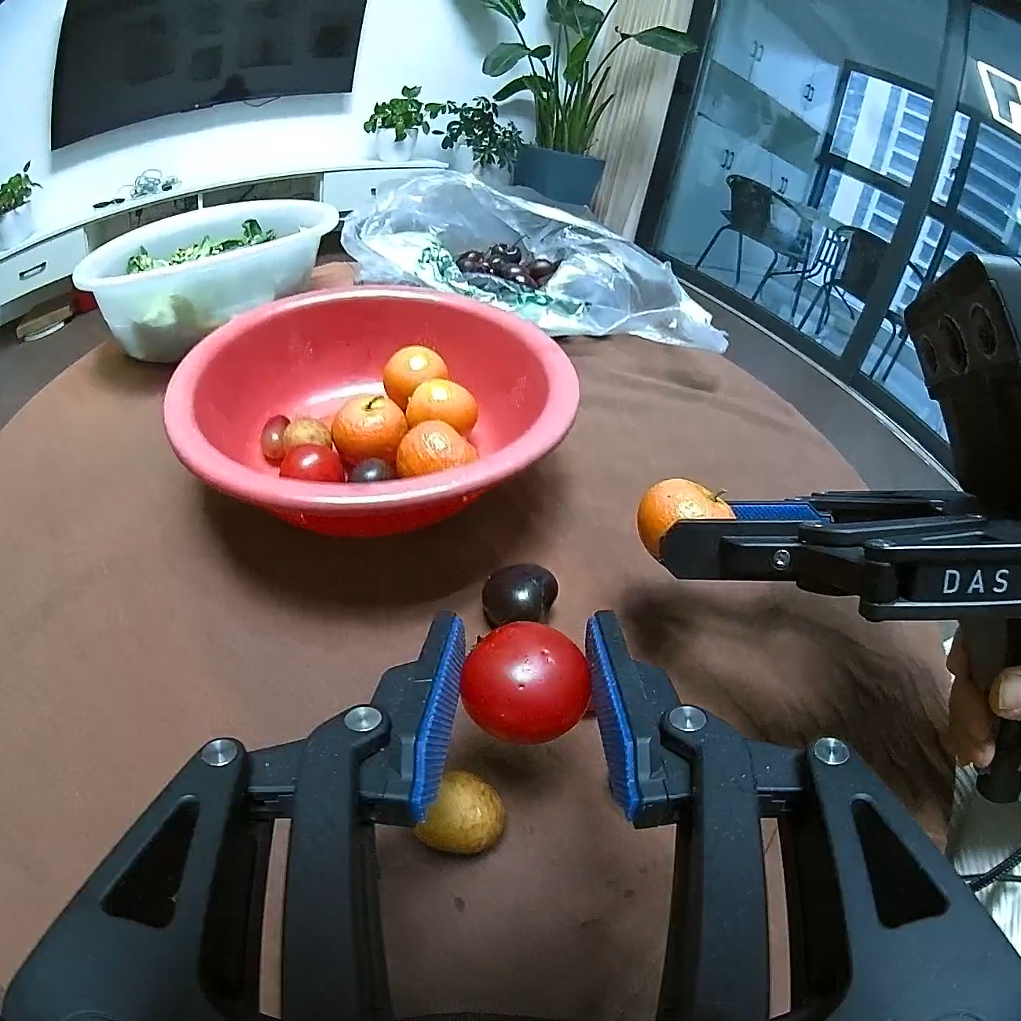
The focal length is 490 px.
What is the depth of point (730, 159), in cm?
225.1
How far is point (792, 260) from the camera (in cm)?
222.0
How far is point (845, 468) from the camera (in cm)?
34.4
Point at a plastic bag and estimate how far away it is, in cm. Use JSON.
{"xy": [617, 283], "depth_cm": 38.9}
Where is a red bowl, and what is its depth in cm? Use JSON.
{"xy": [224, 376], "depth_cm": 21.2}
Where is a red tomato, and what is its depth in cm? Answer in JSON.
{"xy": [524, 681], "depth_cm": 10.8}
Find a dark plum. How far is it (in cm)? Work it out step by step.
Pixel: (520, 594)
Edge pixels: (481, 599), (558, 590)
Size in pixels = √((558 - 481)² + (599 - 590)²) = 78 px
Actual size ≈ 3.0 cm
Depth = focal length · actual size / size in pixels = 490 · 3.0 / 78 = 18.8 cm
